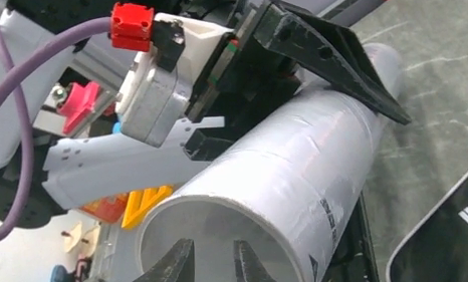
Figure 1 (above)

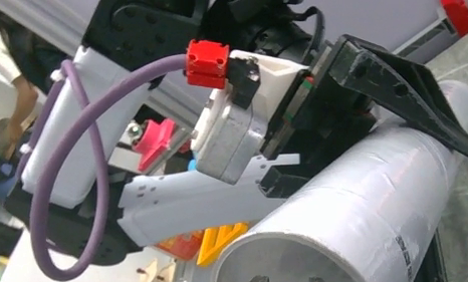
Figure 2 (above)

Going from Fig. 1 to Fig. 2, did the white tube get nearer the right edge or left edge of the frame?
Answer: Right edge.
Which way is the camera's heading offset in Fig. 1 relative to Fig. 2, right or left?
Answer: Right.
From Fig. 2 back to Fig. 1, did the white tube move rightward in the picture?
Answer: No.
